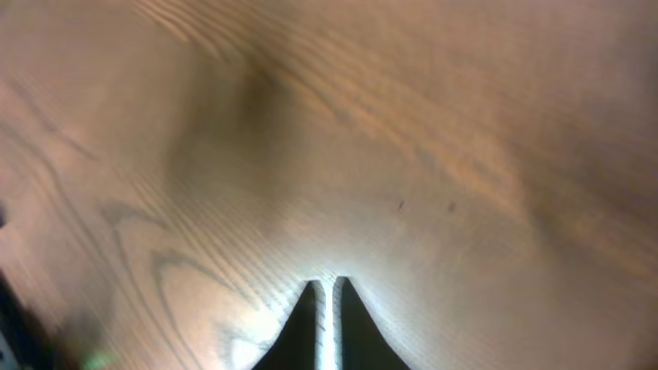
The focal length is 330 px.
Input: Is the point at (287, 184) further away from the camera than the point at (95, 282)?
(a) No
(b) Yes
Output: (a)
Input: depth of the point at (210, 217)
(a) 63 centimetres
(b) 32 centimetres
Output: (b)
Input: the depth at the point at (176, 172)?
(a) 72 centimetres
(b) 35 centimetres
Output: (b)
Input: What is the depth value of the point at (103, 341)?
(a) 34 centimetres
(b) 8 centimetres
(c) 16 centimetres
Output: (a)
